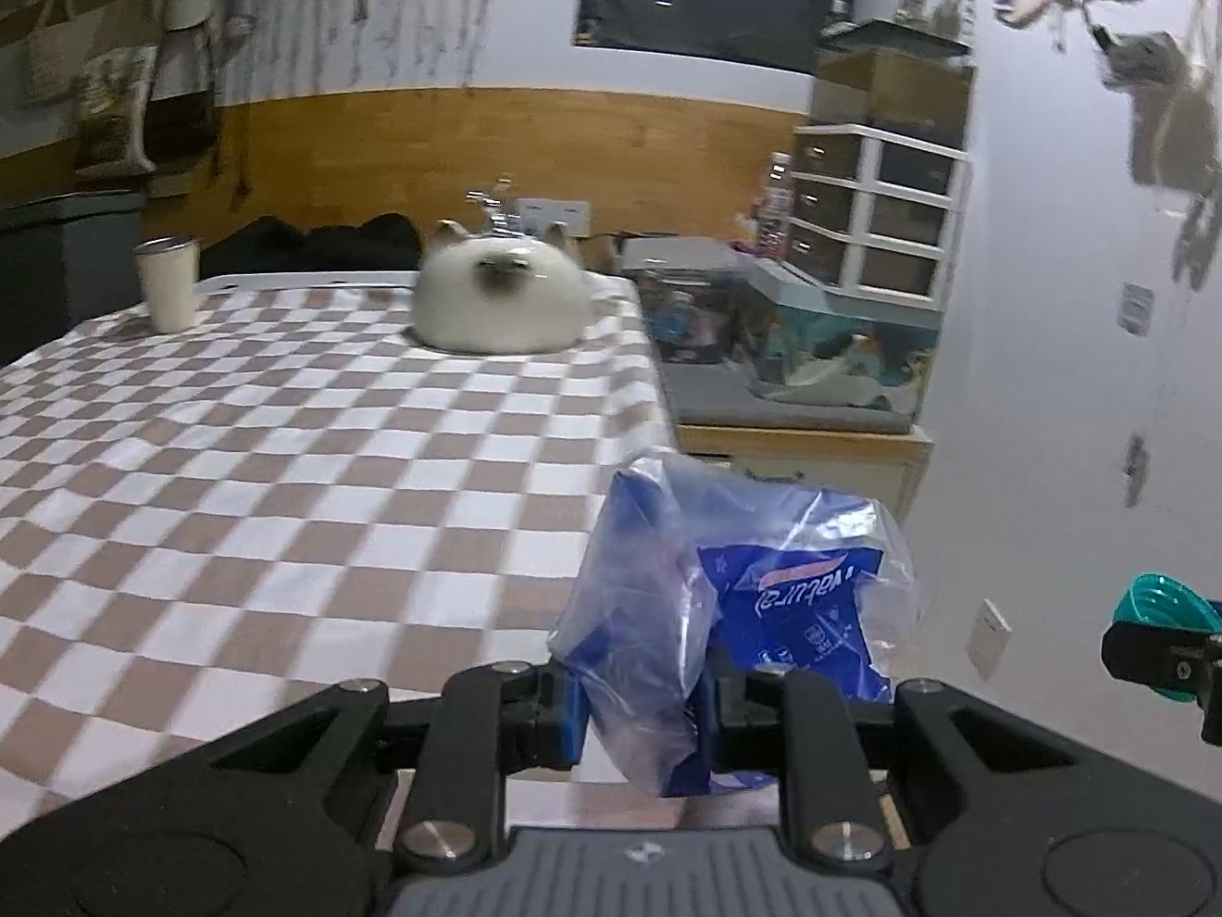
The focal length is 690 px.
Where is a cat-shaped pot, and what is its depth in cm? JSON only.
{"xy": [487, 293], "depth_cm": 60.6}
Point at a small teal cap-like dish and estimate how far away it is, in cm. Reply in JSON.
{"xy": [1155, 597], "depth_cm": 17.4}
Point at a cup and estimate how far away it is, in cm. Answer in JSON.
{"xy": [168, 259], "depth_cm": 61.4}
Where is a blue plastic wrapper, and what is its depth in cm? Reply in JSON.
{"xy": [703, 564], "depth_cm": 13.0}
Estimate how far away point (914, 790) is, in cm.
8.0
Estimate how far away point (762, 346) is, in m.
1.204
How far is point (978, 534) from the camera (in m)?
1.038
